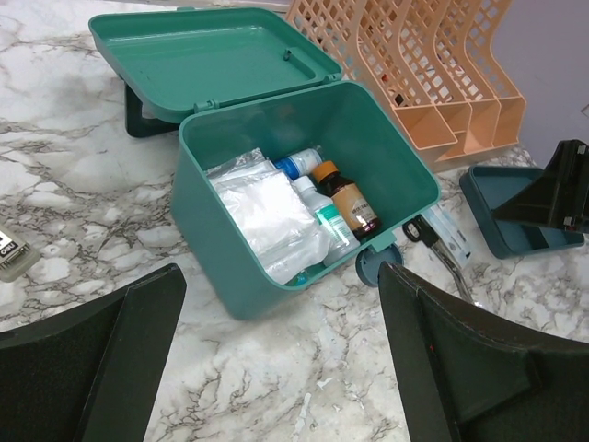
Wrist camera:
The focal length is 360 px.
fingertip approach distance the brown bottle at pixel (363, 221) = 18.2 cm.
TCP lateral offset to the brown bottle at pixel (363, 221) = 8.2 cm right.
